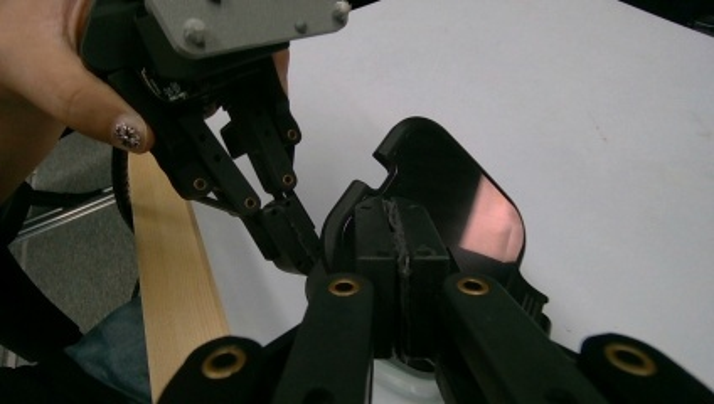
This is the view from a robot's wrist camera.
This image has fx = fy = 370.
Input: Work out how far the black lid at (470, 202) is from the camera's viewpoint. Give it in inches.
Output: 5.6 in
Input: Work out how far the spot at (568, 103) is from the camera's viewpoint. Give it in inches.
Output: 12.8 in
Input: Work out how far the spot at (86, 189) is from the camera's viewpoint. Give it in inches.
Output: 49.7 in
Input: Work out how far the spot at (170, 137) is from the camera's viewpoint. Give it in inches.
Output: 5.6 in
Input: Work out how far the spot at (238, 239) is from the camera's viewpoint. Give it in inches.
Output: 10.9 in
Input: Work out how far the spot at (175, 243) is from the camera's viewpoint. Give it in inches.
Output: 11.3 in
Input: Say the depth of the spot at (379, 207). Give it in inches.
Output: 4.3 in
